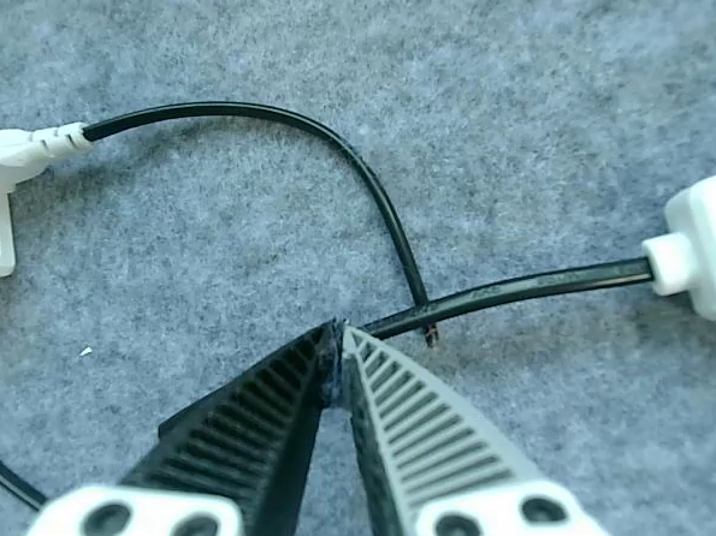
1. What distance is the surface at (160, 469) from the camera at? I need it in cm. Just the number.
8.5
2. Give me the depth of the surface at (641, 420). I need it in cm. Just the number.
11.9
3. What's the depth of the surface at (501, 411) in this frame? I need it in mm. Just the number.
127
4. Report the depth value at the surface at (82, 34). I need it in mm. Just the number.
165
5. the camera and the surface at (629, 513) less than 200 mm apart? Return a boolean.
true
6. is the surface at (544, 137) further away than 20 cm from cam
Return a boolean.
false
